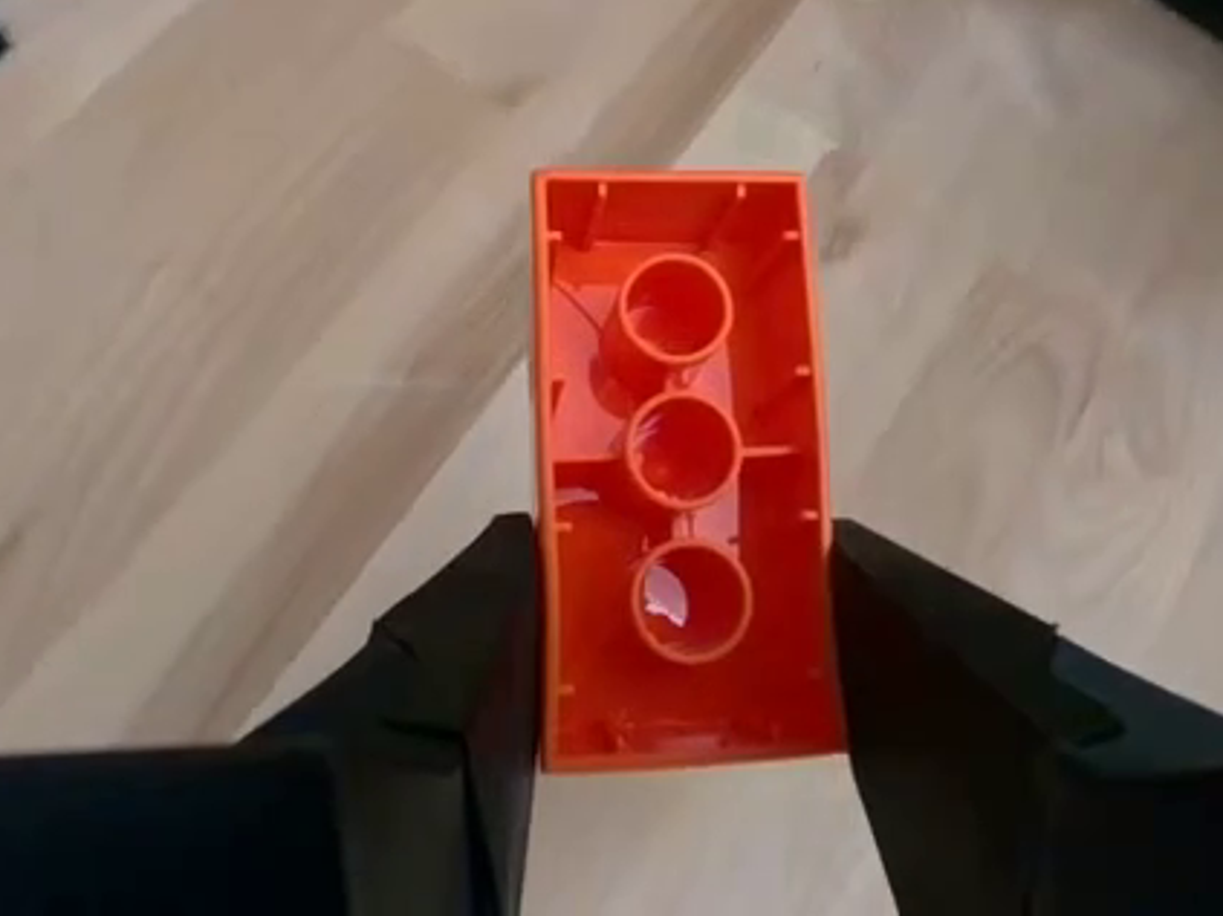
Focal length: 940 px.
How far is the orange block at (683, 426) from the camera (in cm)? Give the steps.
Physical span ≈ 6.3 cm
Edge pixels: (676, 173), (694, 762)
Span in pixels = √((694 − 676)² + (762 − 173)²) = 589 px
Distance from the camera = focal length × physical span ÷ span in pixels = 940 × 6.3 ÷ 589 = 10.1 cm
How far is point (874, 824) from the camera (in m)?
0.089
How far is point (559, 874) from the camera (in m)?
0.219
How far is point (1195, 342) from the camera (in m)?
0.290
